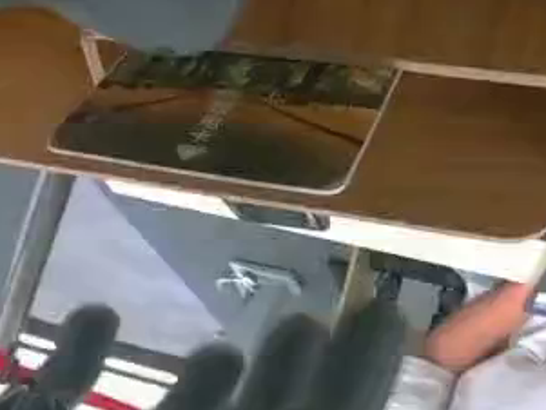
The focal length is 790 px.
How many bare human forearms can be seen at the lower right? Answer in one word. One
Please tell me the depth of the spot at (x=231, y=122) as seen from the camera. Reply in plain English. Around 5.4 in.
Let me know the depth of point (x=8, y=142). Reply in plain English. Close to 7.4 in.
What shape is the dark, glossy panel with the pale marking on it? It is roughly a rectangle with rounded corners.
How much distance separates the camera from point (x=11, y=193)? Reply in plain English. 58.0 in from the camera.
At what distance from the camera does point (x=519, y=8) appear? Reply in plain English. About 5.7 in.
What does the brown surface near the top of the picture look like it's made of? Wood or wood-look laminate
